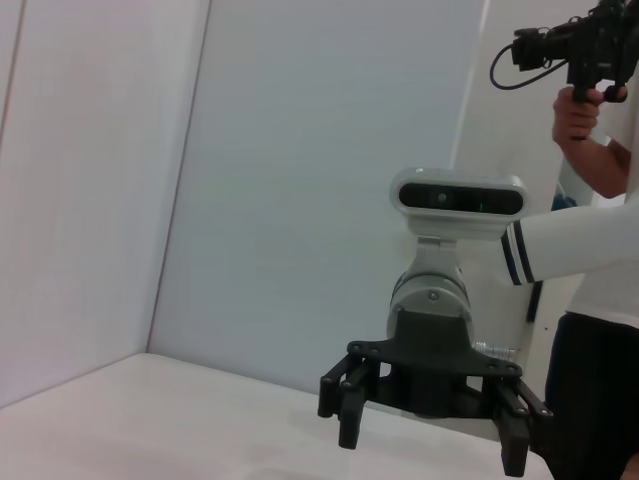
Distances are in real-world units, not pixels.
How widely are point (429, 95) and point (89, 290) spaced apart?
1.624ft

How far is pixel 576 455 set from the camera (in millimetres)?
1180

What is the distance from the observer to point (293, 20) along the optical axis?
2.750 feet

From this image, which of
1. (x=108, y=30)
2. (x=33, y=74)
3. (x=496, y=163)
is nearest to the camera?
(x=33, y=74)

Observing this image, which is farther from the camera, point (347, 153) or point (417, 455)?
point (347, 153)

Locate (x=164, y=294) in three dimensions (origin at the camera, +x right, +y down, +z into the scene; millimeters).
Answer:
(-223, 79, 884)

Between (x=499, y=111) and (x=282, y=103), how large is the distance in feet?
3.412

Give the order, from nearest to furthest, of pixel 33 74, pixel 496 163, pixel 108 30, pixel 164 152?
pixel 33 74 < pixel 108 30 < pixel 164 152 < pixel 496 163

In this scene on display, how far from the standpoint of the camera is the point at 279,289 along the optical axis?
86.0cm

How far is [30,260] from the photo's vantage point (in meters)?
0.595

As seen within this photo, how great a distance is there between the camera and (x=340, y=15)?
0.830 m

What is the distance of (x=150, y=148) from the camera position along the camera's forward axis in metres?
0.778

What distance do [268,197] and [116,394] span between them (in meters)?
0.324

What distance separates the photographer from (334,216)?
0.845 meters

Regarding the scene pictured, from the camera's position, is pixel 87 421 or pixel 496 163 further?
pixel 496 163

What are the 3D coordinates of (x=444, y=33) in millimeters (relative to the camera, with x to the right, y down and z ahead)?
(164, -271, 815)

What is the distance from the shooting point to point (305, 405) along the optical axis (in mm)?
797

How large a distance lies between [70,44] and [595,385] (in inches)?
41.18

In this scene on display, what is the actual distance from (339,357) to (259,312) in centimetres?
12.9

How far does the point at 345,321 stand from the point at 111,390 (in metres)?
0.315

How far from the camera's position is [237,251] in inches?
34.08

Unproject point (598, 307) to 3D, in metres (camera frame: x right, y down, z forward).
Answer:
(0.522, 0.126, 1.167)

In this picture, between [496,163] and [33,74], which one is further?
[496,163]
